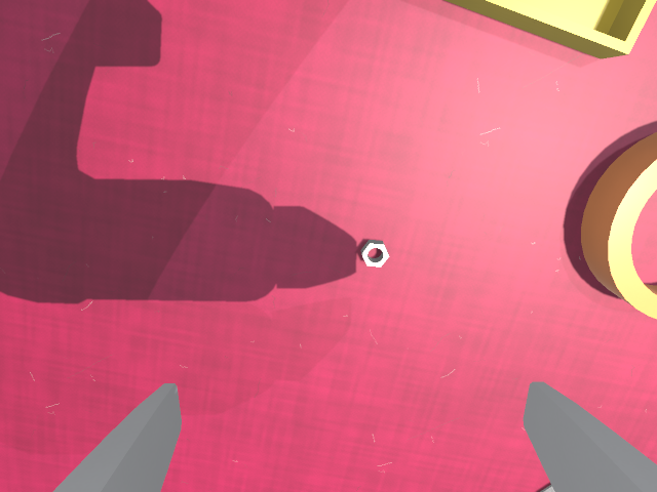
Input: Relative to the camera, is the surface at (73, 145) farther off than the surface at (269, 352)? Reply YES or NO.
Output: NO
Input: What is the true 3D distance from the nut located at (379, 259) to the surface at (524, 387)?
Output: 0.124 m or so.
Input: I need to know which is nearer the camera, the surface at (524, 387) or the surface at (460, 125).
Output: It's the surface at (460, 125).
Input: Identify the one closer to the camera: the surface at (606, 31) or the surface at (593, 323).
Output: Should be the surface at (606, 31).
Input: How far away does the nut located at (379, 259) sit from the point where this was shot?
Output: Roughly 0.230 m.
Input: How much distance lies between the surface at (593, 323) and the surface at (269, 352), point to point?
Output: 0.188 m or so.
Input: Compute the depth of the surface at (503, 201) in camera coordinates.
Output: It's about 0.223 m away.
